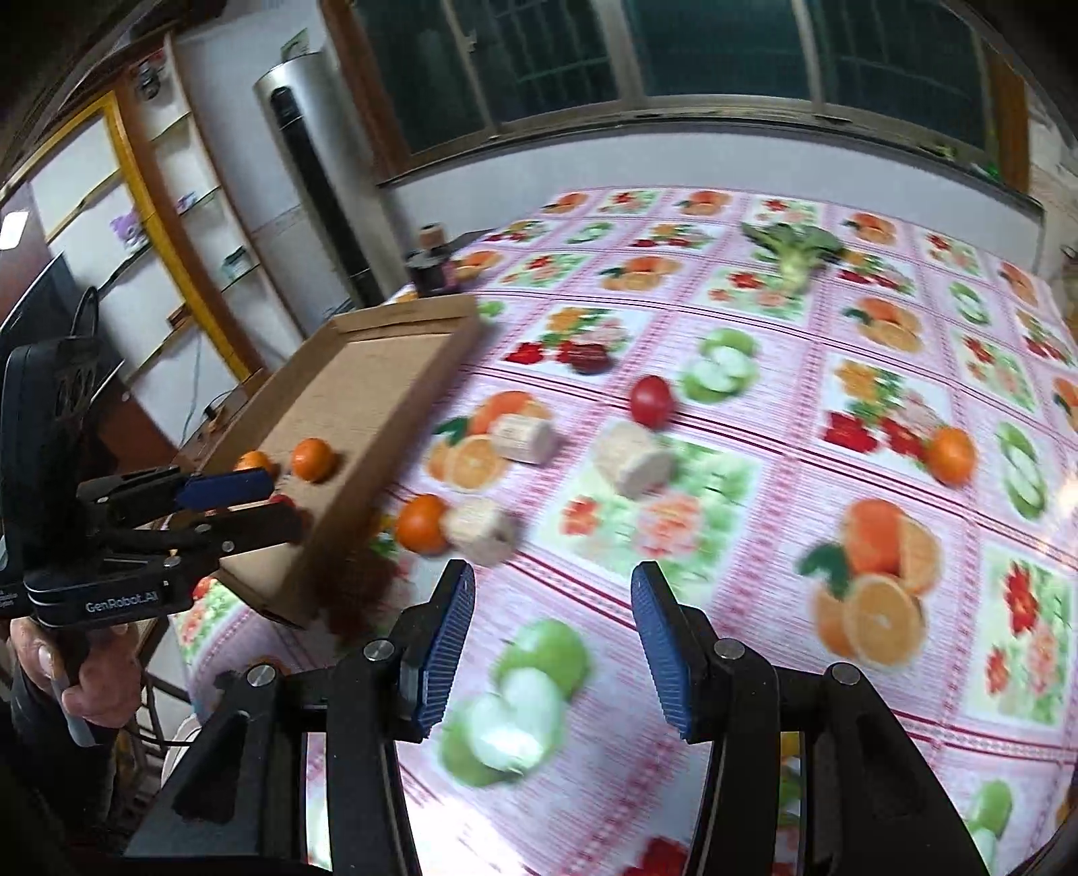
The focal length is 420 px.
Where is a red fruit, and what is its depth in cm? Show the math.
Position in the image: (653, 403)
Endpoints: (631, 391), (672, 411)
Size in pixels = √((672 − 631)² + (411 − 391)²) = 46 px
Physical size ≈ 2.7 cm
Depth = focal length × physical size / size in pixels = 420 × 2.7 / 46 = 24.7 cm
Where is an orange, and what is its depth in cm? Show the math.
Position in the image: (421, 518)
Endpoints: (421, 494), (421, 553)
Size in pixels = 553 − 494 = 59 px
Physical size ≈ 3.1 cm
Depth = focal length × physical size / size in pixels = 420 × 3.1 / 59 = 22.1 cm
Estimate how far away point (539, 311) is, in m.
0.374
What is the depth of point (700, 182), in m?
1.040
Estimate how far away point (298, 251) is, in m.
1.701
